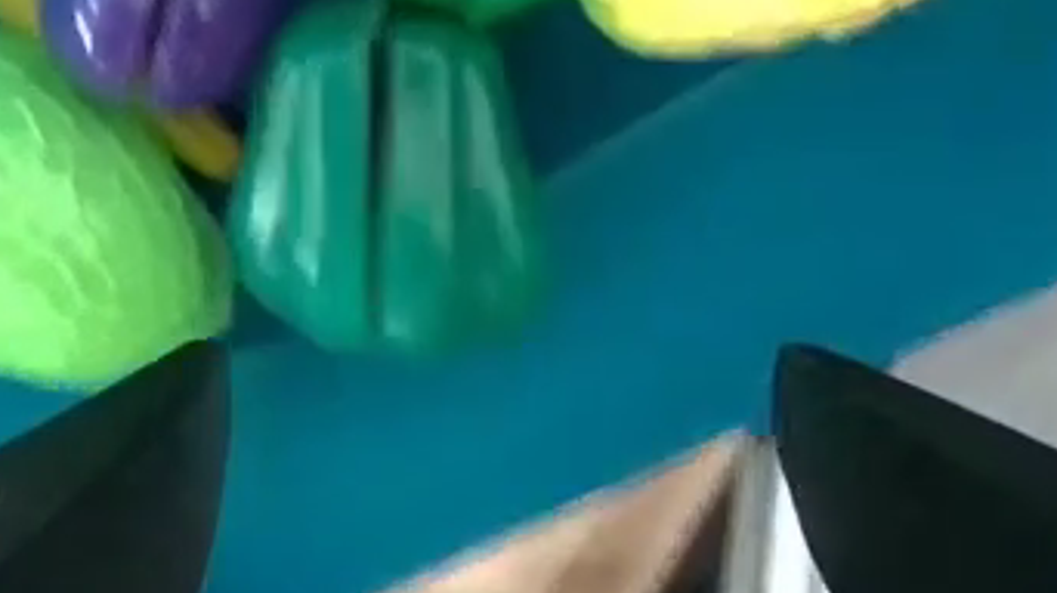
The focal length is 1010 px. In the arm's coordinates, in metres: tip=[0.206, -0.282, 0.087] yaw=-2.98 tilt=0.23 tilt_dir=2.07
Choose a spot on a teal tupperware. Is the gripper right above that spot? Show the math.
Teal tupperware: pixel (730, 168)
Spot straight below the gripper: (457, 174)
Offset right in the picture ≈ 0.052 m
Offset up in the picture ≈ -0.016 m
Picture right, in the arm's axes = (cos(yaw), sin(yaw)) = (cos(-2.98), sin(-2.98)) = (-0.987, -0.161)
Picture up, in the arm's axes = (-sin(yaw), cos(yaw)) = (0.161, -0.987)
Move = offset right * picture right + offset up * picture up = 0.052 * (-0.987, -0.161) + (-0.016) * (0.161, -0.987) = (-0.054, 0.007) m
New position = tip + move = (0.206, -0.282) + (-0.054, 0.007) = (0.152, -0.275) m
Distance to move = sqrt((-0.054)^2 + 0.007^2) = 0.054 m
Lined up (within 0.02 m)? 0.054 >= 0.02, so no
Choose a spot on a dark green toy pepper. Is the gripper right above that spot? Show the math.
Dark green toy pepper: pixel (381, 211)
Spot straight below the gripper: (457, 174)
Offset right in the picture ≈ -0.012 m
Offset up in the picture ≈ -0.005 m
Picture right, in the arm's axes = (cos(yaw), sin(yaw)) = (cos(-2.98), sin(-2.98)) = (-0.987, -0.161)
Picture up, in the arm's axes = (-sin(yaw), cos(yaw)) = (0.161, -0.987)
Move = offset right * picture right + offset up * picture up = -0.012 * (-0.987, -0.161) + (-0.005) * (0.161, -0.987) = (0.011, 0.007) m
New position = tip + move = (0.206, -0.282) + (0.011, 0.007) = (0.217, -0.275) m
Distance to move = sqrt(0.011^2 + 0.007^2) = 0.013 m
Lined up (within 0.02 m)? 0.013 < 0.02, so yes
